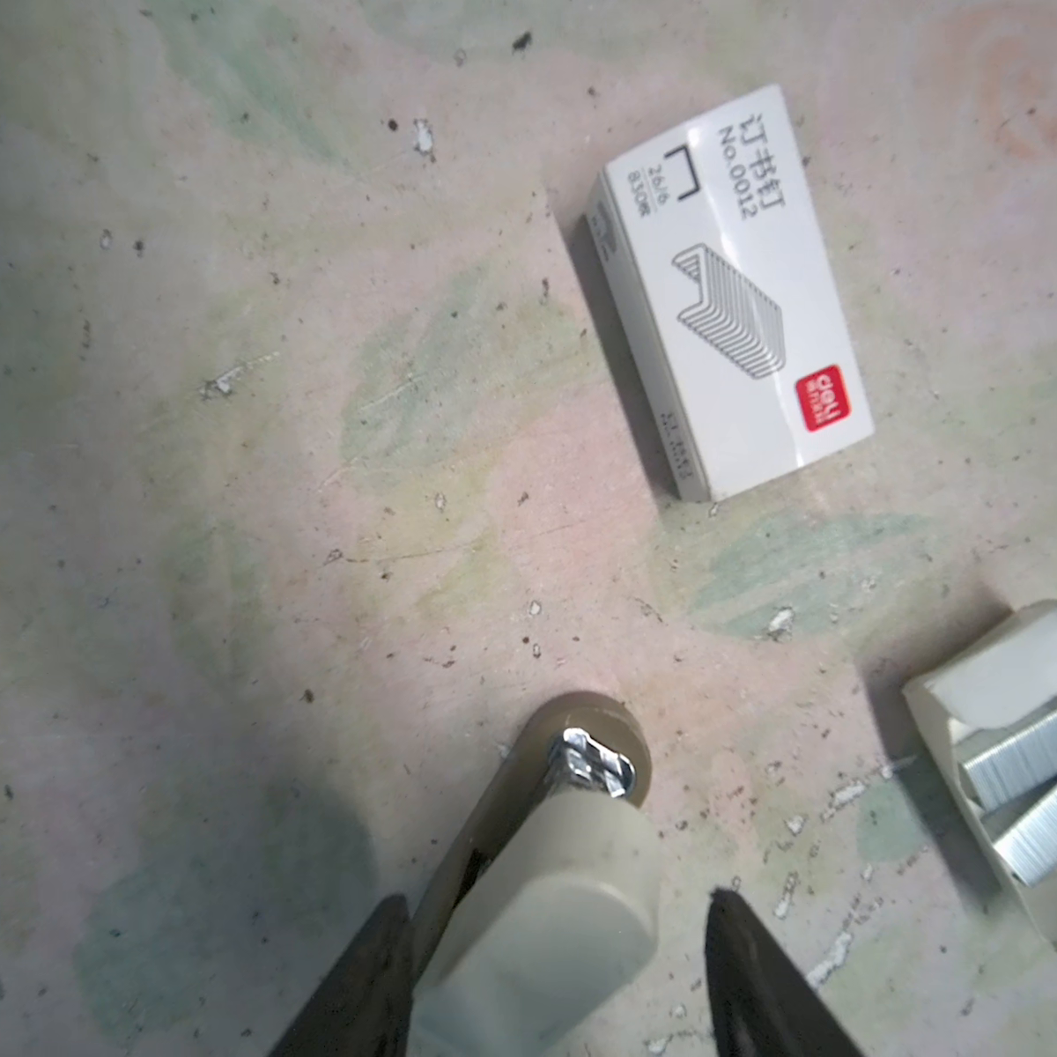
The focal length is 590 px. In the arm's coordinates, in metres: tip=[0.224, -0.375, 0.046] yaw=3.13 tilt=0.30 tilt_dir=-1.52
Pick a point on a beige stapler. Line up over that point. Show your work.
Beige stapler: at (575, 905)
Where the gripper would land: (551, 920)
Error right in the picture ≈ 0.004 m
Error up in the picture ≈ 0.011 m
Picture right, in the arm's axes = (cos(yaw), sin(yaw)) = (cos(3.13), sin(3.13)) = (-1.000, 0.012)
Picture up, in the arm's axes = (-sin(yaw), cos(yaw)) = (-0.012, -1.000)
Move = error right × picture right + error up × picture up = 0.004 × (-1.000, 0.012) + 0.011 × (-0.012, -1.000) = (-0.004, -0.011) m
Goal = tip + move = (0.224, -0.375) + (-0.004, -0.011) = (0.220, -0.386) m
Distance to move = √((-0.004)² + (-0.011)²) = 0.012 m
Already lined up (within 0.02 m)? 0.012 < 0.02, so yes
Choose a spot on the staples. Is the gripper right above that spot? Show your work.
Staples: at (1042, 800)
Where the gripper would land: (551, 920)
Error right in the picture ≈ 0.103 m
Error up in the picture ≈ 0.002 m
Picture right, in the arm's axes = (cos(yaw), sin(yaw)) = (cos(3.13), sin(3.13)) = (-1.000, 0.012)
Picture up, in the arm's axes = (-sin(yaw), cos(yaw)) = (-0.012, -1.000)
Move = error right × picture right + error up × picture up = 0.103 × (-1.000, 0.012) + 0.002 × (-0.012, -1.000) = (-0.103, -0.001) m
Goal = tip + move = (0.224, -0.375) + (-0.103, -0.001) = (0.121, -0.376) m
Distance to move = √((-0.103)² + (-0.001)²) = 0.103 m
Lined up (within 0.02 m)? 0.103 ≥ 0.02, so no
